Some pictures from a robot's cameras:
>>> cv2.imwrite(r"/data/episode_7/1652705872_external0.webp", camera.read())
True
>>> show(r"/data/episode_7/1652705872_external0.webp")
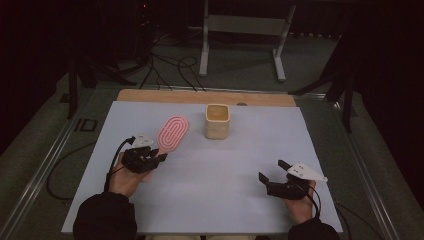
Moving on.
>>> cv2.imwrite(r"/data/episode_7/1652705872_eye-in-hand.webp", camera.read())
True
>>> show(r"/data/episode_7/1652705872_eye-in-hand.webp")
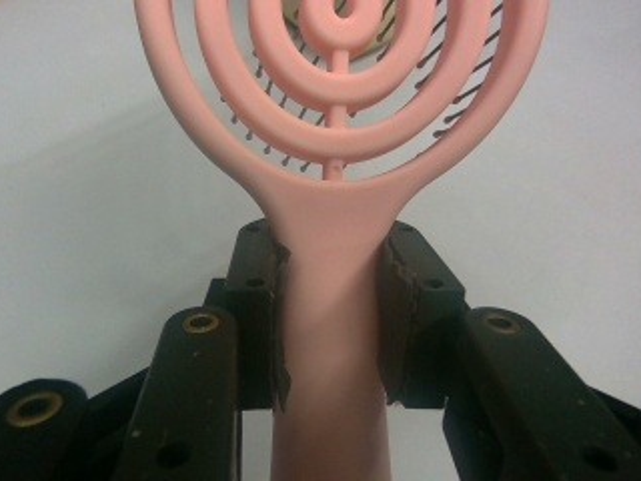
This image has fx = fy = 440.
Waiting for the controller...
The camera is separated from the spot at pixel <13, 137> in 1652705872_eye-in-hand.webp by 8.3 inches.
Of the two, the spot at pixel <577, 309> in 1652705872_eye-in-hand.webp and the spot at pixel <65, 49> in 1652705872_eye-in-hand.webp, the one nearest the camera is the spot at pixel <577, 309> in 1652705872_eye-in-hand.webp.
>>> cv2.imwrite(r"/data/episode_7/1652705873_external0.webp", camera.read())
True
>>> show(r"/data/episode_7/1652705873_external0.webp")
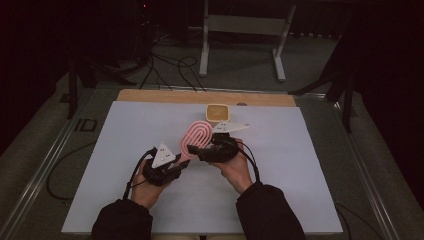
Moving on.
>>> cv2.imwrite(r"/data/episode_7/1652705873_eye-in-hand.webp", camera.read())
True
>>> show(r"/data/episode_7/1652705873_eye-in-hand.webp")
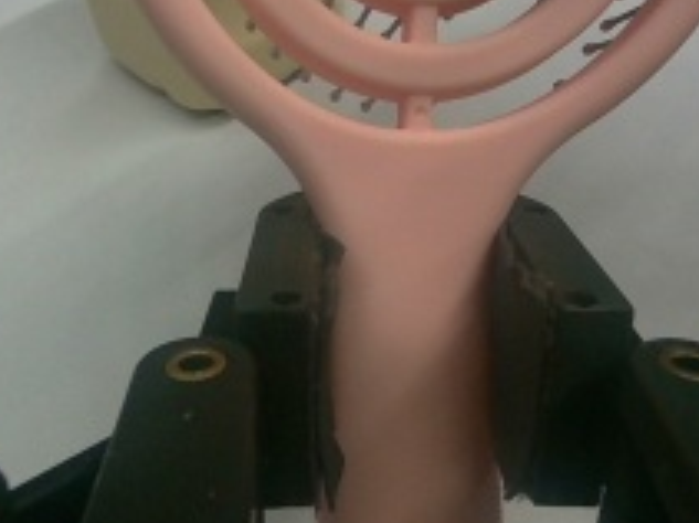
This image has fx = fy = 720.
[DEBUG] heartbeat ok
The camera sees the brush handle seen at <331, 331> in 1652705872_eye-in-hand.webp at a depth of 3.6 inches.
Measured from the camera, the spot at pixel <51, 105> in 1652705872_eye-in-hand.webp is 8.9 inches away.
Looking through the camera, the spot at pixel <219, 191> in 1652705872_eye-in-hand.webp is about 8.3 inches away.
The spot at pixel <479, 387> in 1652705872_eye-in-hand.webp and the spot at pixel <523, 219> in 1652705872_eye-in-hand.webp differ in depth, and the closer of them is the spot at pixel <479, 387> in 1652705872_eye-in-hand.webp.
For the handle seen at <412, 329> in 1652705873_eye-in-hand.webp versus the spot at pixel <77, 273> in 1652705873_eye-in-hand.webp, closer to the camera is the handle seen at <412, 329> in 1652705873_eye-in-hand.webp.
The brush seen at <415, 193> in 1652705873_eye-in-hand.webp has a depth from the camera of 3.5 inches.
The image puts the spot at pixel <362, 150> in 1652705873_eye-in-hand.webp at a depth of 3.4 inches.
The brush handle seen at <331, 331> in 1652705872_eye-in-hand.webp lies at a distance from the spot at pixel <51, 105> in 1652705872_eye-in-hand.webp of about 8.7 inches.
